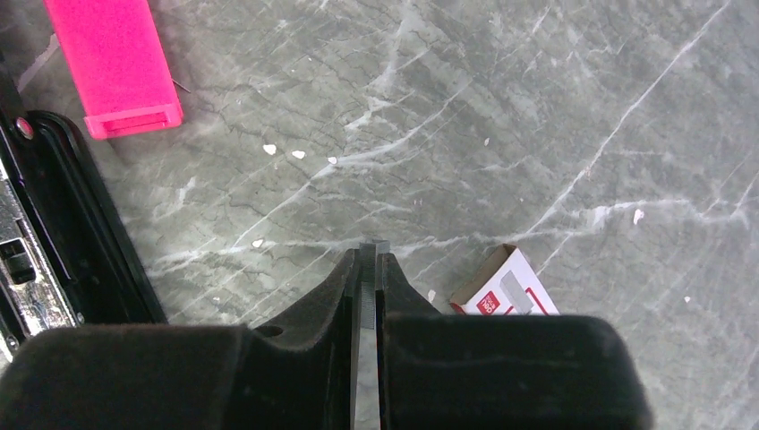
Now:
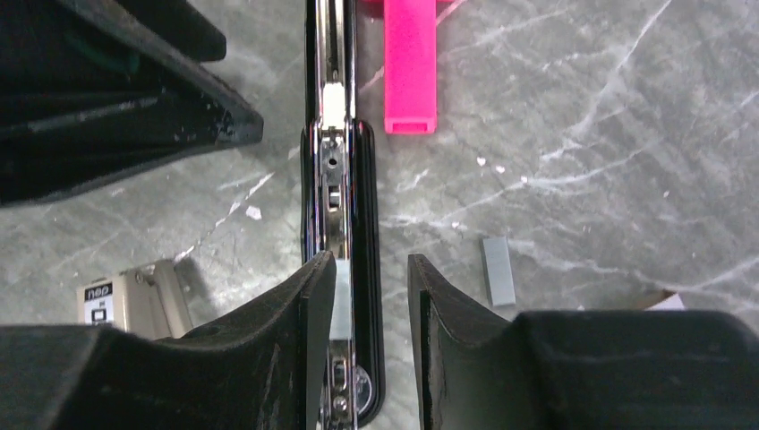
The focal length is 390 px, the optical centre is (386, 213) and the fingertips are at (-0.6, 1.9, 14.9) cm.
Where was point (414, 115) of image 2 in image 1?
[139, 104]
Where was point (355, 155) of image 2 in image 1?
[36, 177]
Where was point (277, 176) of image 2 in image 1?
out of view
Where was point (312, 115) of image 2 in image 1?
out of view
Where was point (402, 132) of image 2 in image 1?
[126, 132]
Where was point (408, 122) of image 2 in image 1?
[130, 116]
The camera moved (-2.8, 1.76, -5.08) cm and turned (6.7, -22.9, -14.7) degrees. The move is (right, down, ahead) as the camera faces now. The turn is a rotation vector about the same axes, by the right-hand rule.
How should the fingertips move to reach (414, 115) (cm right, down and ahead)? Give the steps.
Same point in image 1: (139, 104)
Lens distortion: small
Corrected for the turn = (139, 104) rotated by (-6.7, 22.9, 14.7) degrees = (347, 132)
Parallax in x = 347 - 414 = -67 px
Pixels from centre = 347 - 386 = -39 px
Depth = (focal length × move right - pixels from centre × move ahead) / parallax = (390 × (-2.8) - (-39) × (-5.08)) / (-67) = (-1092 - 198.12) / (-67) = -1290.12 / (-67) = 19.3 cm
Right of the camera = (x - centre x) × depth / focal length = (414 - 386) × 19.3 / 390 = 1.4 cm
Down from the camera = (y - centre y) × depth / focal length = (115 - 213) × 19.3 / 390 = -4.8 cm
Offset = (right, down, depth) - fingertips = (1.4, -4.8, 19.3) - (-0.6, 1.9, 14.9) = (2.0, -6.7, 4.4) cm
Between the fingers? no
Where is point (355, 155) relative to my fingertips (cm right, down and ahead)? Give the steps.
Same point in image 1: (36, 177)
Lens distortion: small
Corrected for the turn = (36, 177) rotated by (-6.7, 22.9, 14.7) degrees = (263, 174)
Parallax in x = 263 - 355 = -92 px
Pixels from centre = 263 - 386 = -123 px
Depth = (focal length × move right - pixels from centre × move ahead) / parallax = (390 × (-2.8) - (-123) × (-5.08)) / (-92) = (-1092 - 624.84) / (-92) = -1716.84 / (-92) = 18.7 cm
Right of the camera = (x - centre x) × depth / focal length = (355 - 386) × 18.7 / 390 = -1.5 cm
Down from the camera = (y - centre y) × depth / focal length = (155 - 213) × 18.7 / 390 = -2.8 cm
Offset = (right, down, depth) - fingertips = (-1.5, -2.8, 18.7) - (-0.6, 1.9, 14.9) = (-0.9, -4.7, 3.8) cm
Between the fingers? no
